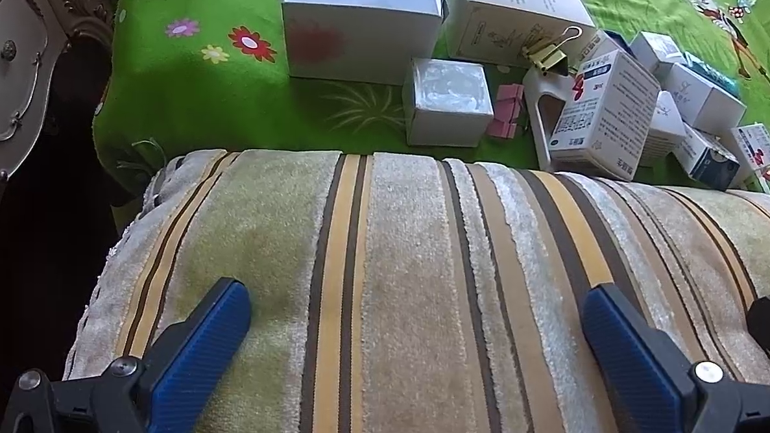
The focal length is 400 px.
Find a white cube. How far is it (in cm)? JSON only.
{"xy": [446, 101], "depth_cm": 21.1}
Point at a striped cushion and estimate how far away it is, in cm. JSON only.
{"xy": [423, 270], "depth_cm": 11.8}
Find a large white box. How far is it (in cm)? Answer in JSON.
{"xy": [359, 23], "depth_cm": 20.9}
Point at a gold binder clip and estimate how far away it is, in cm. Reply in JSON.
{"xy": [553, 46], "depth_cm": 25.3}
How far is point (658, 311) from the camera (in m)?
0.11
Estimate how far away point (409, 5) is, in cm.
20.4
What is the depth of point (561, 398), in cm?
8.8
